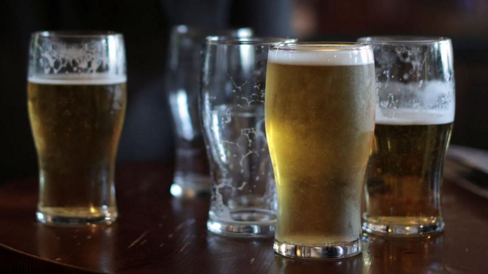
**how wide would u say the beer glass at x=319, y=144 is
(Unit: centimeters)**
7.2 centimeters

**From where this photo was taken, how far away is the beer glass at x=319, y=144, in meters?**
0.811 meters

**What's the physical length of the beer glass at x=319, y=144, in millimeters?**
150 millimeters

